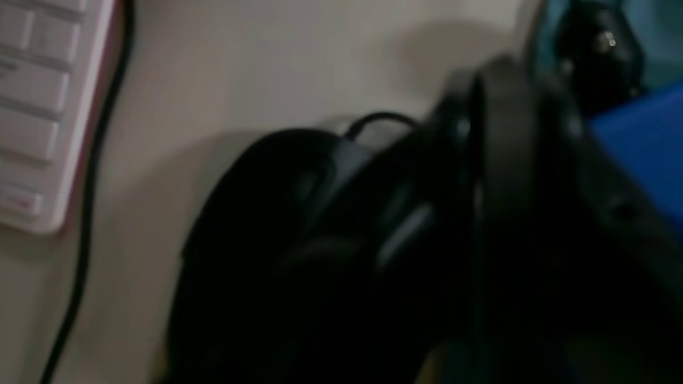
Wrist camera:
Input: Is the surface at (120, 79) less than 6 inches out from the lens?
Output: No.
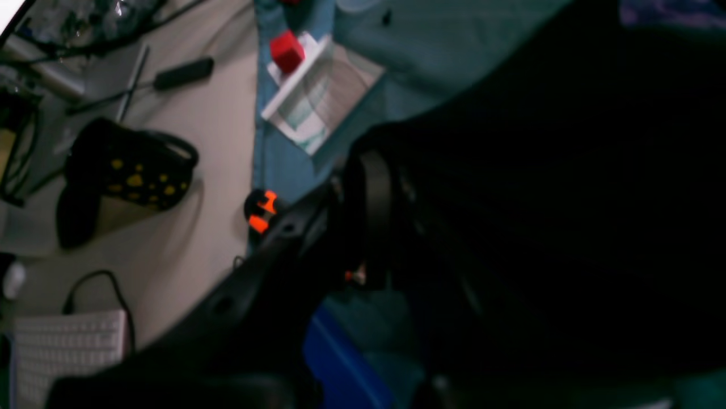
Input: Is the surface at (211, 139) less than 30 inches out from the lens?
Output: Yes.
